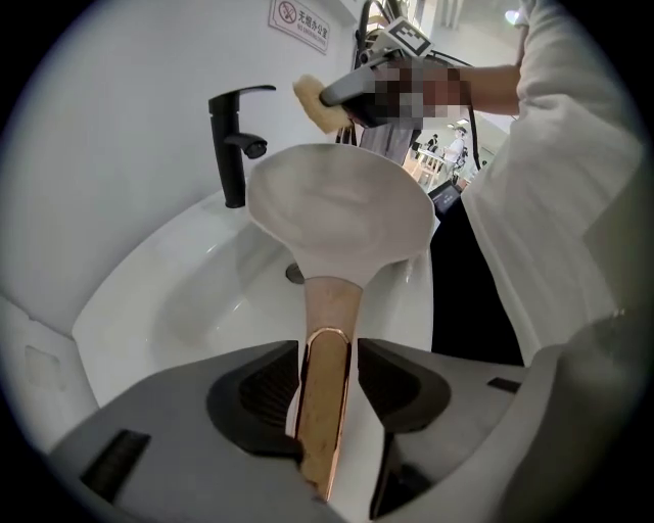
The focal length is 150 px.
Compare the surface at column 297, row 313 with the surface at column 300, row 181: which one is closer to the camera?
surface at column 297, row 313

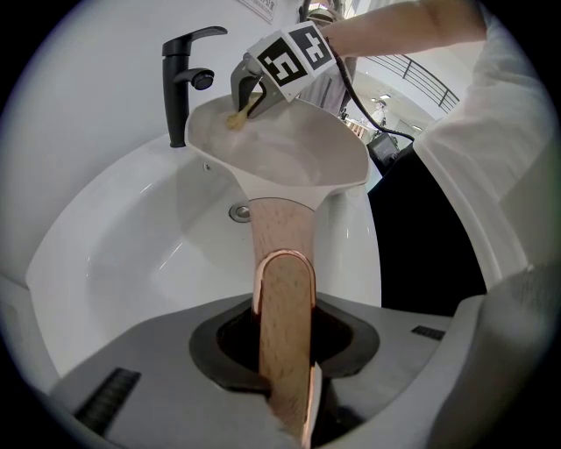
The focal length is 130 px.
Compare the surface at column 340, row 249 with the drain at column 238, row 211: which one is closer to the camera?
surface at column 340, row 249

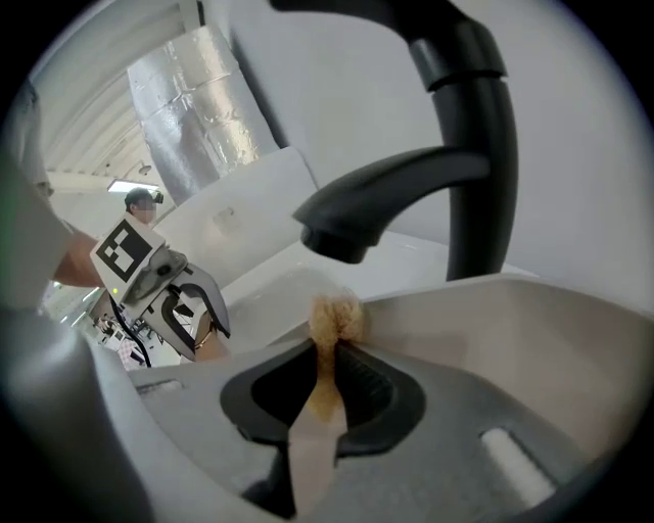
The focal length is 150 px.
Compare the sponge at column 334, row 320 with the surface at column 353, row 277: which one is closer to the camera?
sponge at column 334, row 320

